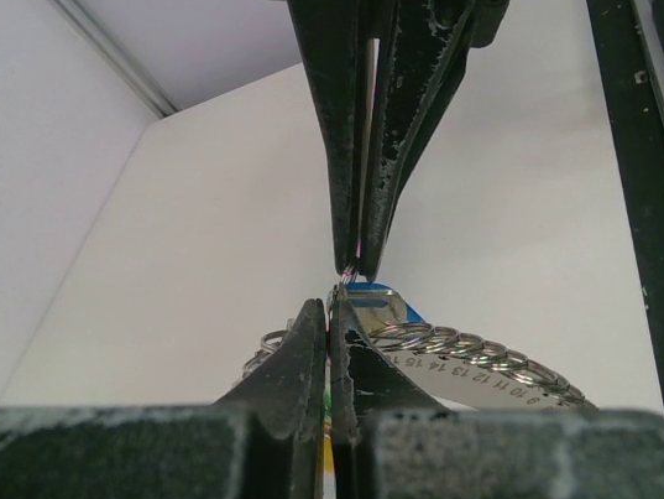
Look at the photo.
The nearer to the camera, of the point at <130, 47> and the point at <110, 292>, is the point at <110, 292>.
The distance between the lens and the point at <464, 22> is 118 mm.
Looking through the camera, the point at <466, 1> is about 112 mm away.
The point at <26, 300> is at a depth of 700 mm.
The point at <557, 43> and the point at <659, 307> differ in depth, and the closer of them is the point at <659, 307>.
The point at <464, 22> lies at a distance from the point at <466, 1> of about 7 mm.
